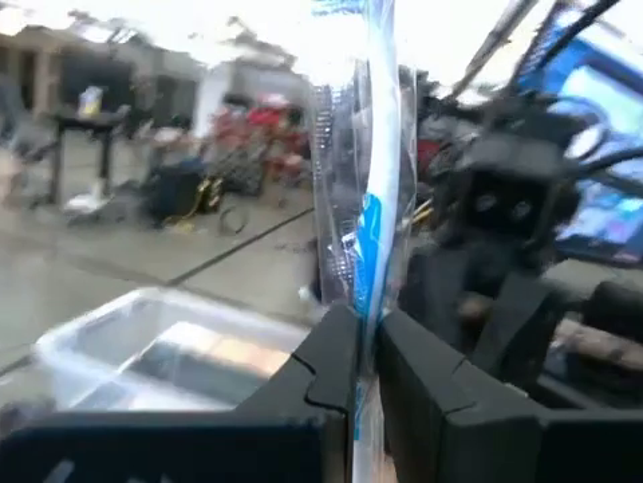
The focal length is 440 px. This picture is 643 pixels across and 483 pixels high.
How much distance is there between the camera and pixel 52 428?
0.036m

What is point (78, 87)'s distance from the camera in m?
3.505

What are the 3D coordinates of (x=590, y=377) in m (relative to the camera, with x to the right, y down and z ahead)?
(0.141, 0.071, 0.224)

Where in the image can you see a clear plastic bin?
(149, 350)

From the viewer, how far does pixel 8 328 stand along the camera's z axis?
2.105 meters

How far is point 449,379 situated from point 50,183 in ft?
14.840

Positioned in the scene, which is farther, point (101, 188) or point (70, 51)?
point (101, 188)

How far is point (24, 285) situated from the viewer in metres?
2.539

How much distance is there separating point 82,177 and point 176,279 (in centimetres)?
183.5

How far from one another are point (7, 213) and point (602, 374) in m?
4.344

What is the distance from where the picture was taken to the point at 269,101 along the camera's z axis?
17.538ft

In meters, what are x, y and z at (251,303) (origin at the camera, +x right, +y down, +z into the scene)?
(-0.480, 0.427, 2.974)

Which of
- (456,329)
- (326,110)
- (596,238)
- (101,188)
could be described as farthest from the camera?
(101,188)

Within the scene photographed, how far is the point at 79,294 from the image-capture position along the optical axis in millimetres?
2575

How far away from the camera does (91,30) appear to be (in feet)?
15.221

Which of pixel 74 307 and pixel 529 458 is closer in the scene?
pixel 529 458

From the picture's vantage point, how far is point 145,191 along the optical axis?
420.9cm

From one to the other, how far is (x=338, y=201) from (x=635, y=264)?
1267mm

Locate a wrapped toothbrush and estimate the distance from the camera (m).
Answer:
(358,201), 0.103 m
